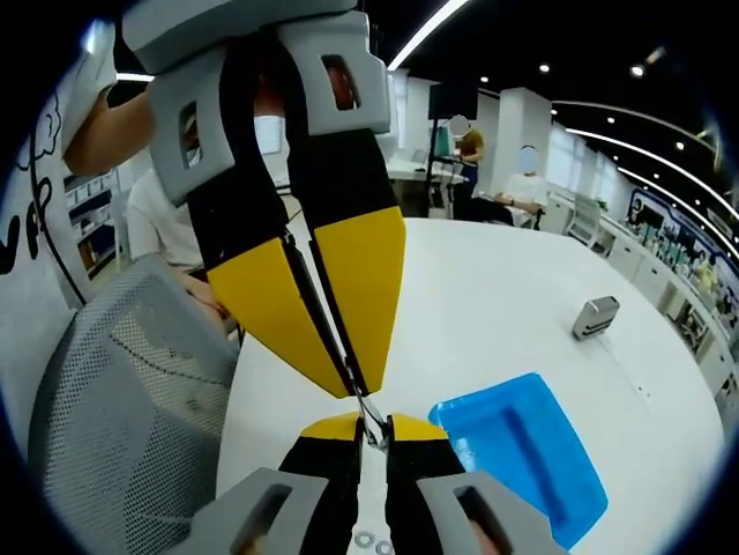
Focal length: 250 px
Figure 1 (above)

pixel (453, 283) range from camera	0.414 metres
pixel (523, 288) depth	0.419 metres
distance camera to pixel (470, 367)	0.265 metres
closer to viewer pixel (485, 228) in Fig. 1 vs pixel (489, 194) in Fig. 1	Pixel (485, 228) in Fig. 1
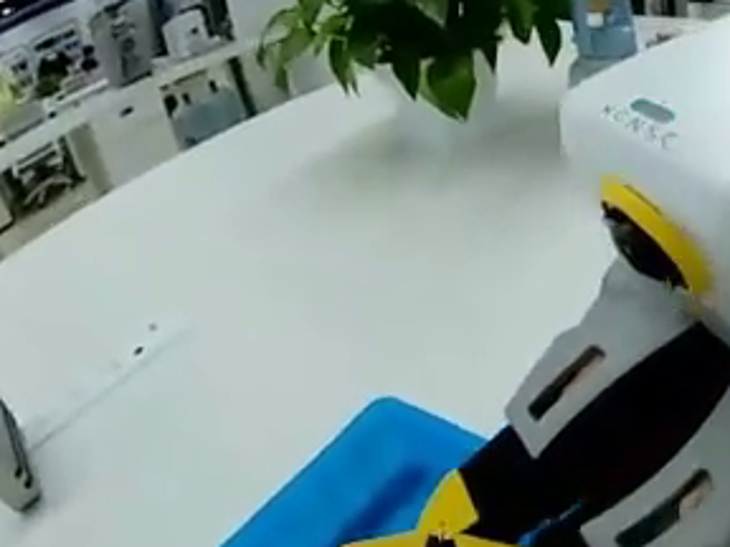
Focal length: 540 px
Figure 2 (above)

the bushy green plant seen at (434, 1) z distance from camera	0.468 metres
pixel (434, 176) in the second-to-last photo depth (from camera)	1.890 metres
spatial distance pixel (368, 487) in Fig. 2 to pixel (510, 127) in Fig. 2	0.553 metres
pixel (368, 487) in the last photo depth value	0.272 metres
